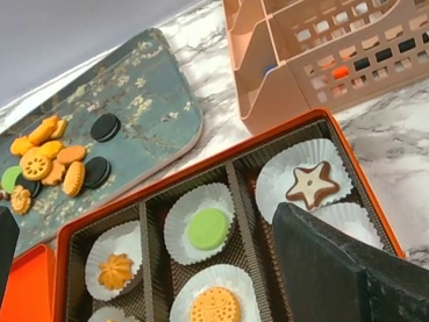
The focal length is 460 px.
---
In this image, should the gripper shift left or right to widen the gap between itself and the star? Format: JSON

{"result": "left"}

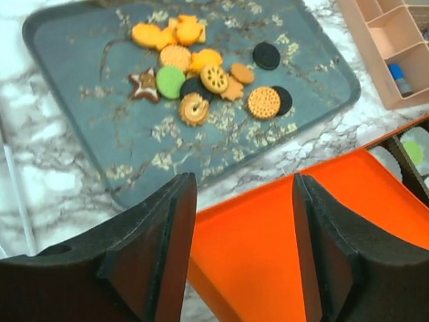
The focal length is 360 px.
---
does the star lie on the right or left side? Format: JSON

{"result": "left"}

